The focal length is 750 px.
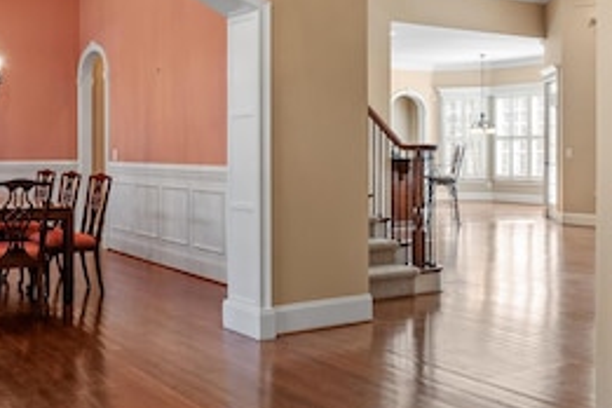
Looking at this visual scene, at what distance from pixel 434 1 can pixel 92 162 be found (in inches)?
225

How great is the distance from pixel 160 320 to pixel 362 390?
1.95 m

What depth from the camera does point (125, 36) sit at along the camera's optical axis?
8.58 metres

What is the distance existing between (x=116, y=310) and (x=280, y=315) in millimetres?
1436

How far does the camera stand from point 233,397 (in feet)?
12.6

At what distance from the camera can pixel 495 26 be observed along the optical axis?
12426 millimetres

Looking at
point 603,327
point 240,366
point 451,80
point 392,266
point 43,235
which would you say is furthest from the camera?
point 451,80

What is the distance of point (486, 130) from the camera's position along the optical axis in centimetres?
1744

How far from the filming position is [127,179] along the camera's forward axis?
8738mm

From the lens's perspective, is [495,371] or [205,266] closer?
[495,371]

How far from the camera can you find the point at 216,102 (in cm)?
705

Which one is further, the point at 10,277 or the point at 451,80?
the point at 451,80

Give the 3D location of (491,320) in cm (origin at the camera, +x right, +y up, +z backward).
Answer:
(130, -82, -577)

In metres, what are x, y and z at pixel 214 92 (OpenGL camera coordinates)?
(-0.89, 1.06, -7.07)

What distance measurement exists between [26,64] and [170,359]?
242 inches

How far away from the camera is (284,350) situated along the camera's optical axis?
473cm

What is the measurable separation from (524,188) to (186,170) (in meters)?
12.0

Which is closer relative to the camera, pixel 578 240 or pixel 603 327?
pixel 603 327

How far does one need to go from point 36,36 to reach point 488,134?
38.9 ft

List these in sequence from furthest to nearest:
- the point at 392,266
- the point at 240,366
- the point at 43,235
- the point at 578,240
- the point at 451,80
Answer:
the point at 451,80
the point at 578,240
the point at 392,266
the point at 43,235
the point at 240,366

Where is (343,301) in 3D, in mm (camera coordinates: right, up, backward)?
(234, -670, -5411)

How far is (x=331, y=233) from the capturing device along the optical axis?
5340mm

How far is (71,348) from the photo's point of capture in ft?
15.1
